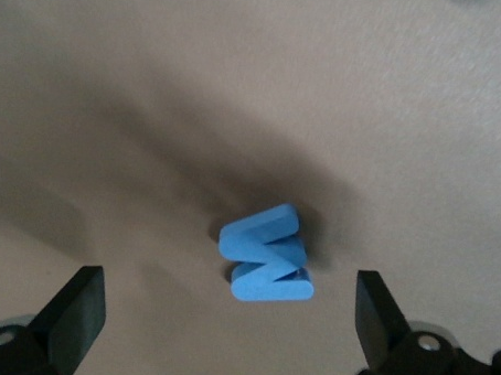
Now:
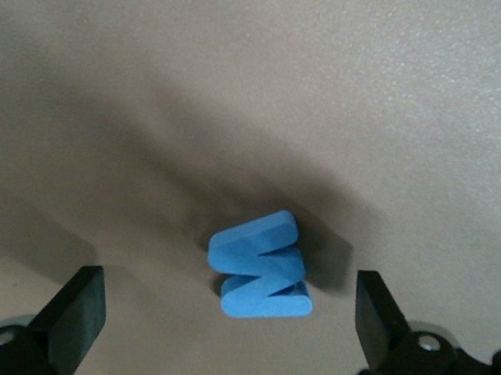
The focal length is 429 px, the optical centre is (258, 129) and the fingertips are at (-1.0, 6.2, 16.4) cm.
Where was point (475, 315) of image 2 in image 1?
[465, 299]
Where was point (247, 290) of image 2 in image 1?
[254, 276]
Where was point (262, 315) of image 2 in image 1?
[268, 299]
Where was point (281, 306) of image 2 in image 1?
[285, 290]
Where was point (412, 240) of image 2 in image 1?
[404, 230]
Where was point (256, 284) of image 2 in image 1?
[262, 270]
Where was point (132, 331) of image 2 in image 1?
[148, 311]
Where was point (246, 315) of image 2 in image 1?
[254, 299]
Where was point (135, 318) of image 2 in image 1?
[146, 299]
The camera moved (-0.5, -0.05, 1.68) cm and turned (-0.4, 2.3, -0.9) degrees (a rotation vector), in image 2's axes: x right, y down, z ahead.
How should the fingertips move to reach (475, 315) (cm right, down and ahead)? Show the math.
Same point in image 1: (465, 299)
Lens distortion: small
Corrected for the turn = (465, 299) rotated by (0.4, -2.3, 0.9) degrees = (441, 296)
Parallax in x = 441 - 475 = -34 px
Pixels from centre = 441 - 258 = 183 px
Depth = (focal length * move right - pixels from centre * move ahead) / parallax = (429 * (-0.5) - 183 * 1.68) / (-34) = (-214.5 - 307.44) / (-34) = -521.94 / (-34) = 15.4 cm
Right of the camera = (x - centre x) * depth / focal length = (475 - 258) * 15.4 / 429 = 7.8 cm
Down from the camera = (y - centre y) * depth / focal length = (315 - 129) * 15.4 / 429 = 6.7 cm
Offset = (right, down, depth) - fingertips = (7.8, 6.7, 15.4) - (-1.0, 6.2, 16.4) = (8.8, 0.5, -1.0) cm
Would the fingertips close on that exact spot? no
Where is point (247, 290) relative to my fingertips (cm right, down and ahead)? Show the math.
Same point in image 1: (254, 276)
Lens distortion: small
Corrected for the turn = (254, 276) rotated by (0.4, -2.3, 0.9) degrees = (235, 273)
Parallax in y = 273 - 290 = -17 px
Pixels from centre = 273 - 129 = 144 px
Depth = (focal length * move down - pixels from centre * move ahead) / parallax = (429 * (-0.05) - 144 * 1.68) / (-17) = (-21.45 - 241.92) / (-17) = -263.37 / (-17) = 15.5 cm
Right of the camera = (x - centre x) * depth / focal length = (247 - 258) * 15.5 / 429 = -0.4 cm
Down from the camera = (y - centre y) * depth / focal length = (290 - 129) * 15.5 / 429 = 5.8 cm
Offset = (right, down, depth) - fingertips = (-0.4, 5.8, 15.5) - (-1.0, 6.2, 16.4) = (0.6, -0.4, -0.9) cm
Would the fingertips close on that exact spot? yes
